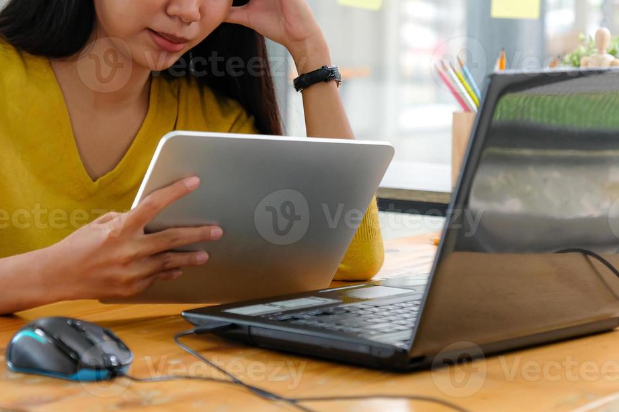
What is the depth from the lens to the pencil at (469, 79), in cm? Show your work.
Edge pixels: (456, 58), (479, 104)
Actual span parallel to the image plane ≈ 7.0 cm
Span in the image = √((479 − 456)² + (104 − 58)²) = 51 px
Focal length ≈ 2990 px
Depth = focal length × actual span ÷ span in the image = 2990 × 7.0 ÷ 51 = 410.4 cm
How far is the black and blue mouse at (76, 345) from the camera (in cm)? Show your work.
Edge pixels: (10, 340), (132, 359)
Actual span parallel to the image plane ≈ 9.8 cm
Span in the image = √((132 − 10)² + (359 − 340)²) = 123 px
Depth = focal length × actual span ÷ span in the image = 2990 × 9.8 ÷ 123 = 238.2 cm
